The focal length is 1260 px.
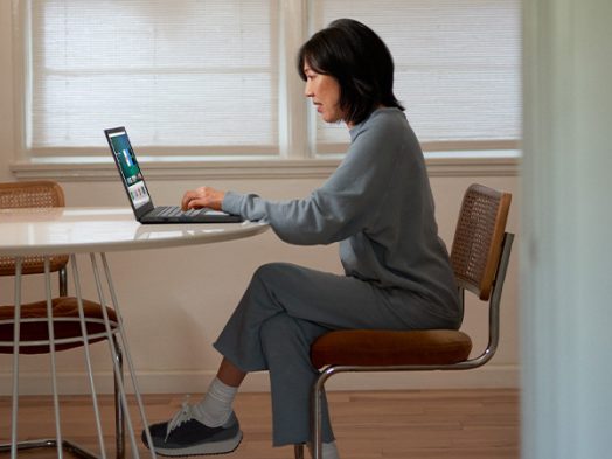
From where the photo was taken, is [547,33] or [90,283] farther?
[90,283]

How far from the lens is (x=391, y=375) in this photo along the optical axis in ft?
13.9

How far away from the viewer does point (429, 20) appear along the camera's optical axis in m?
4.12

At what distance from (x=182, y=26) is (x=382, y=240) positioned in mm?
1662

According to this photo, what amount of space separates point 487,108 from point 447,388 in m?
0.95

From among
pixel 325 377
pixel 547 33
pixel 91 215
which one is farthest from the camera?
pixel 91 215

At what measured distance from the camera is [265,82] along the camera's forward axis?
4.14 metres

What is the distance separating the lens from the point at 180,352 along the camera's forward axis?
166 inches

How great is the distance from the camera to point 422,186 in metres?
2.74

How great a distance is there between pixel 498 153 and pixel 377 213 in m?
1.58

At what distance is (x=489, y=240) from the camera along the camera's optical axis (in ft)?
8.70

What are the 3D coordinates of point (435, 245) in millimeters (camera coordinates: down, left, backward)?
(36, -282, -2753)

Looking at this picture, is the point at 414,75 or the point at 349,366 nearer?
the point at 349,366

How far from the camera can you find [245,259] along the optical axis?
13.7 ft

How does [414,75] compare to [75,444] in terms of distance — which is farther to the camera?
[414,75]

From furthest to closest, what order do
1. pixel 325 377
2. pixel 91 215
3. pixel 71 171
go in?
1. pixel 71 171
2. pixel 91 215
3. pixel 325 377

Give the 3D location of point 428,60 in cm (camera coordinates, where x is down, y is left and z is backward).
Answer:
(-56, -40, -414)

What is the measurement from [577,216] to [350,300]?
5.07ft

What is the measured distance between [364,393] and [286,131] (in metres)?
0.90

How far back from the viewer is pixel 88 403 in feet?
13.5

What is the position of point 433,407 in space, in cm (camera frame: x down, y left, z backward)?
(56, -40, -395)

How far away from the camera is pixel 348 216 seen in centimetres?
263

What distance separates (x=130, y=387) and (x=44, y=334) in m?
1.15
